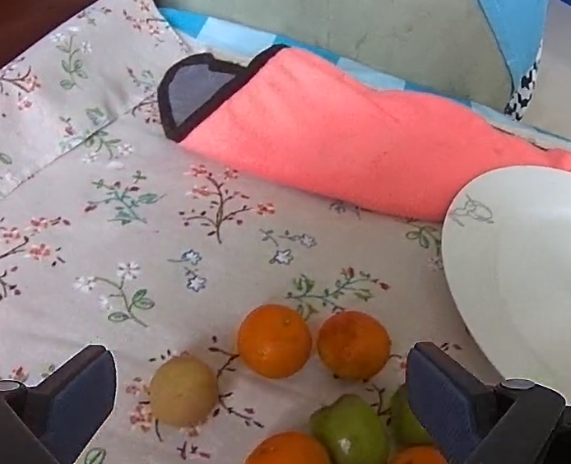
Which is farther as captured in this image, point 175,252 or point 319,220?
point 319,220

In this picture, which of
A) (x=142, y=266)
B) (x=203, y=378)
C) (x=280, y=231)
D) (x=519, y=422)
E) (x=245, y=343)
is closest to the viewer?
(x=519, y=422)

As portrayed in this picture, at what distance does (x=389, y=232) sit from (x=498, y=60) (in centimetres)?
20.5

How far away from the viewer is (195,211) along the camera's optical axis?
0.32m

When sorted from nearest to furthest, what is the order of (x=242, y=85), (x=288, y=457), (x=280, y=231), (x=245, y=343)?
(x=288, y=457), (x=245, y=343), (x=280, y=231), (x=242, y=85)

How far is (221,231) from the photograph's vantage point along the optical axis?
31.5 centimetres

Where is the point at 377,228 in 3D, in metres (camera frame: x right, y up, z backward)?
(0.051, 0.002, -0.341)

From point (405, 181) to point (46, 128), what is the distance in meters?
0.21

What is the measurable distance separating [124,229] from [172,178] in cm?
5.0

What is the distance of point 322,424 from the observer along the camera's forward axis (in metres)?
0.23

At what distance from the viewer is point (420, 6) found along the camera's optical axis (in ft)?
1.46

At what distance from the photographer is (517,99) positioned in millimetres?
586

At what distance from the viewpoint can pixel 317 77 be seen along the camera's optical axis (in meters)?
0.38

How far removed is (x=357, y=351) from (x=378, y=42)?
30.8 centimetres

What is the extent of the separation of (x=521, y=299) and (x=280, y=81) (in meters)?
0.19

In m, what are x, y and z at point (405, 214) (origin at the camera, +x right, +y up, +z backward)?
(0.069, 0.010, -0.349)

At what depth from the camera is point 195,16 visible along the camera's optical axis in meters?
0.47

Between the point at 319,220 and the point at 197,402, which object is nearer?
the point at 197,402

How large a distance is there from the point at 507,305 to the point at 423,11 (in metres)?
0.25

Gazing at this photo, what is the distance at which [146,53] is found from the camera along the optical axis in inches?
16.52

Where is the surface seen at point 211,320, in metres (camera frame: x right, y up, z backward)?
(-0.033, -0.040, -0.276)

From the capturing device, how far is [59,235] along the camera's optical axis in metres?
0.29

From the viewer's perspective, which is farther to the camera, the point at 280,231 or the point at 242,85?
the point at 242,85
